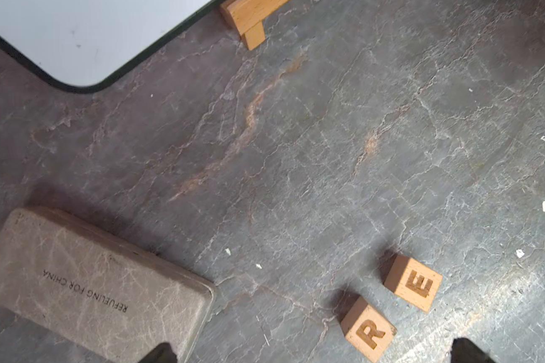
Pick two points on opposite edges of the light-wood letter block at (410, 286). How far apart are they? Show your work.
True span ≈ 2.9 cm
Opposite edges: (404, 299), (423, 265)
Span in pixels = sqrt((423 - 404)^2 + (299 - 265)^2) = 39 px
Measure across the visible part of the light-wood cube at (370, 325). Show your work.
True span ≈ 3.0 cm
Opposite edges: (353, 345), (381, 314)
Span in pixels = sqrt((381 - 353)^2 + (345 - 314)^2) = 42 px
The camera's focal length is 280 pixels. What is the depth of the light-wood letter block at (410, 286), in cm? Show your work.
Depth = focal length * true span / span in pixels = 280 * 2.9 / 39 = 20.8 cm
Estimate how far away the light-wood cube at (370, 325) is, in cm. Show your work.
Depth = focal length * true span / span in pixels = 280 * 3.0 / 42 = 20.0 cm
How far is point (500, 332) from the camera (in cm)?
25.0
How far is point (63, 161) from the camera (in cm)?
25.2
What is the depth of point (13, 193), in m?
0.248
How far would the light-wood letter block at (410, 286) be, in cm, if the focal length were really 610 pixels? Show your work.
Depth = focal length * true span / span in pixels = 610 * 2.9 / 39 = 45.4 cm
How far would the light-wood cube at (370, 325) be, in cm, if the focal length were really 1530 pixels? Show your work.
Depth = focal length * true span / span in pixels = 1530 * 3.0 / 42 = 109.3 cm
